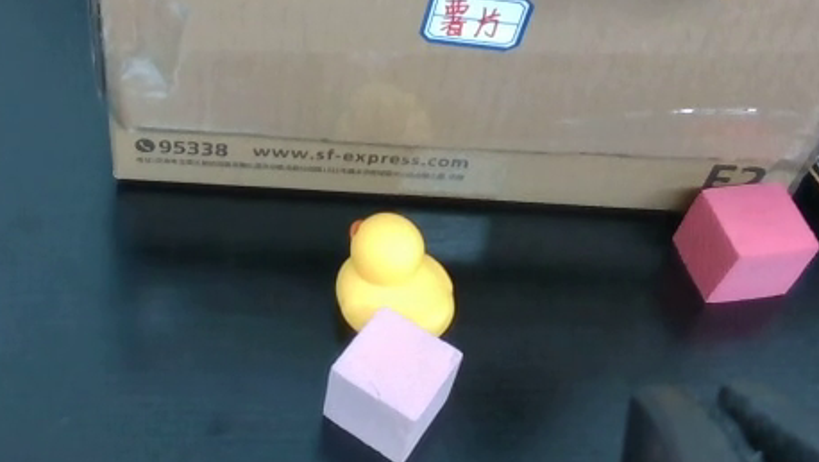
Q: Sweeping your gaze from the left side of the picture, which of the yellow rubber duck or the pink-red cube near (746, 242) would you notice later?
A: The pink-red cube.
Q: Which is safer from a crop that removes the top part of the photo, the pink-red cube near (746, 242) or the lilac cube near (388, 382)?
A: The lilac cube.
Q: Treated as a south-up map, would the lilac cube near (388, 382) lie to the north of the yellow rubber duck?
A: Yes.
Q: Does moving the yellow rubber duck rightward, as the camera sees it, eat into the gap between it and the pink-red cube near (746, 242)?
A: Yes.
